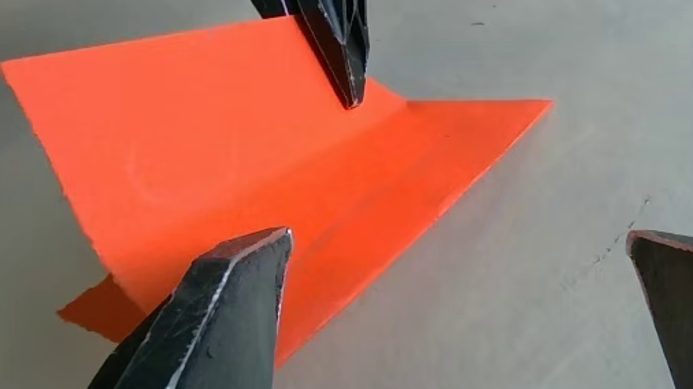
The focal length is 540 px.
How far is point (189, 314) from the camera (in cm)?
6.6
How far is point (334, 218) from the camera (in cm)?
14.7
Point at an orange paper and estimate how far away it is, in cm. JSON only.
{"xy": [188, 141], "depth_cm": 11.7}
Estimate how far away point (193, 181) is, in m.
0.118
